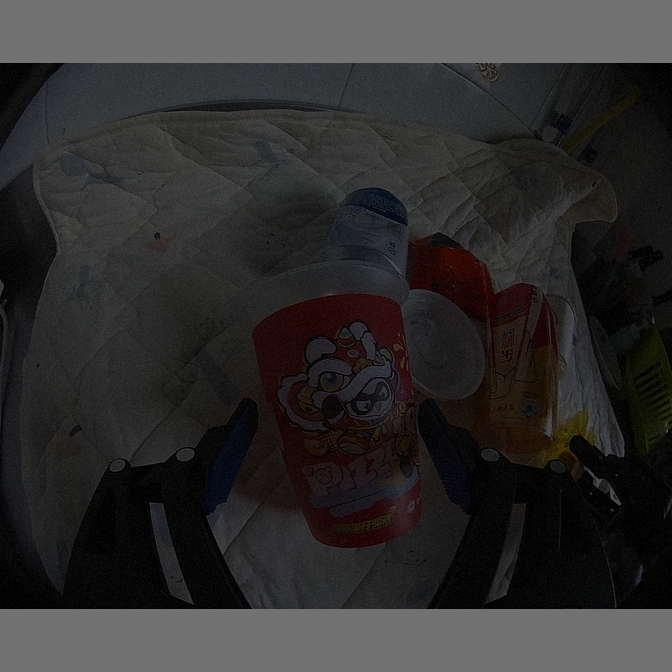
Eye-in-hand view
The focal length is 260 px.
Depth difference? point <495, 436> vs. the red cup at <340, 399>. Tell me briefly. Approximately 5.7 cm.
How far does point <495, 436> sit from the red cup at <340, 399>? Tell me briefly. About 13.0 cm, straight-line.
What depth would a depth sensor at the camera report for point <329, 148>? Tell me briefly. The depth is 20.8 cm.
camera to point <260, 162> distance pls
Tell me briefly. Depth: 19.7 cm.
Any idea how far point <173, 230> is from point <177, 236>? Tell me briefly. It's about 0.9 cm.
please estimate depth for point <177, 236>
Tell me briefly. Approximately 19.0 cm.
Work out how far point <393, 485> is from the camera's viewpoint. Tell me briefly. Somewhere near 8.4 cm.
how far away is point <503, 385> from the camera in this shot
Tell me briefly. I'd say 15.4 cm.
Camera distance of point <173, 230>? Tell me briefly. Approximately 19.1 cm.
